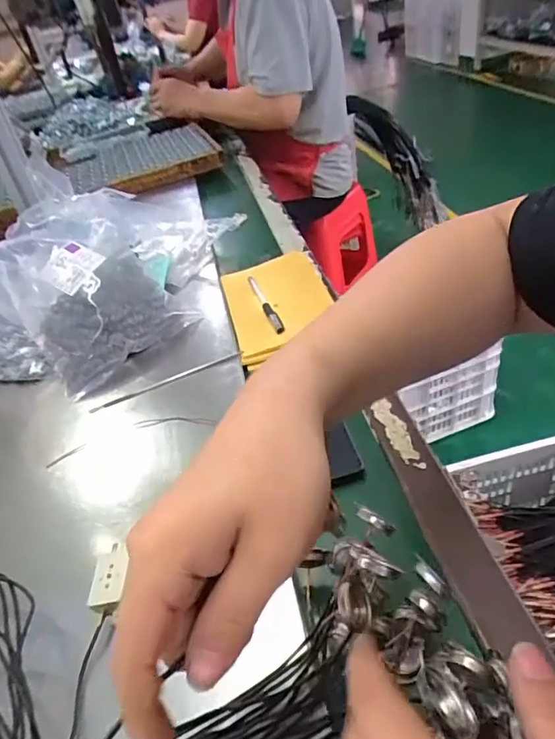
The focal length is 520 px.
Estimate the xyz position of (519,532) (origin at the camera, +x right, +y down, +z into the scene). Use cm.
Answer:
(40.2, 27.1, 86.2)

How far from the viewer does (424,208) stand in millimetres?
2416

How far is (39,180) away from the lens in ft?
2.842

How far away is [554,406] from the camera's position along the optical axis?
4.830 ft

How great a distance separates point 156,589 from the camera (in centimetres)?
18.8

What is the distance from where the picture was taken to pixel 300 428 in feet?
0.725

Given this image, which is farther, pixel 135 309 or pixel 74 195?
pixel 74 195

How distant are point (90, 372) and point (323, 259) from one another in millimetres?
1545

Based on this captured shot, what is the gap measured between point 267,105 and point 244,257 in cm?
73.7

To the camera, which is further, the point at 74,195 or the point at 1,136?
the point at 74,195

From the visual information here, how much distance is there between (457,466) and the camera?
0.980 meters

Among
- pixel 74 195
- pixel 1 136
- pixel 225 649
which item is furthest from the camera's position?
pixel 74 195

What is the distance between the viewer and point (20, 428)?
0.717 meters

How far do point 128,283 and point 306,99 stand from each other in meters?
0.954

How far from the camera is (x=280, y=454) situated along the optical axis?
211 millimetres

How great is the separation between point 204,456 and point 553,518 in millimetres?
862

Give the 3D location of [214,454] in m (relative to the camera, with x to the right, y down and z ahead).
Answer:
(-0.026, 0.035, 0.213)

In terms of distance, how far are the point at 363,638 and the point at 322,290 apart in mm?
509

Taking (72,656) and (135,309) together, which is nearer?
(72,656)

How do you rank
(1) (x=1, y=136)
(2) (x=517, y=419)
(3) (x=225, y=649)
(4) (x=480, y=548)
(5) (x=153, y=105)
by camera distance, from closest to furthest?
1. (3) (x=225, y=649)
2. (4) (x=480, y=548)
3. (1) (x=1, y=136)
4. (2) (x=517, y=419)
5. (5) (x=153, y=105)

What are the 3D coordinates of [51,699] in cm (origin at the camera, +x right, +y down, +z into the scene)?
(-16.5, 24.2, 37.9)

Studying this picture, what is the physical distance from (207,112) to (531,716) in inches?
66.26

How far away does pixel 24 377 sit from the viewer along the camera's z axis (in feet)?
2.063
